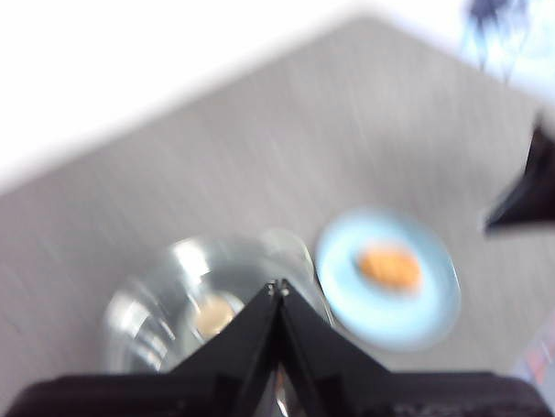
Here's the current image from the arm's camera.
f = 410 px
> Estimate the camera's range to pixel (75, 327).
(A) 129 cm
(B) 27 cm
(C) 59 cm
C
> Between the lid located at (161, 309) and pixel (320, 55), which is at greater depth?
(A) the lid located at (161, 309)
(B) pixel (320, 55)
B
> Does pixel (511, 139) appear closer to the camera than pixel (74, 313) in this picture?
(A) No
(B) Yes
A
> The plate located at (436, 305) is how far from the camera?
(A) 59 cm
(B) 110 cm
A
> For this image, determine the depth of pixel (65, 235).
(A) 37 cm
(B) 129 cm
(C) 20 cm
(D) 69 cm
D
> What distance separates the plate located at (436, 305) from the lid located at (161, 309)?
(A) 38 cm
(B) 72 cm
A
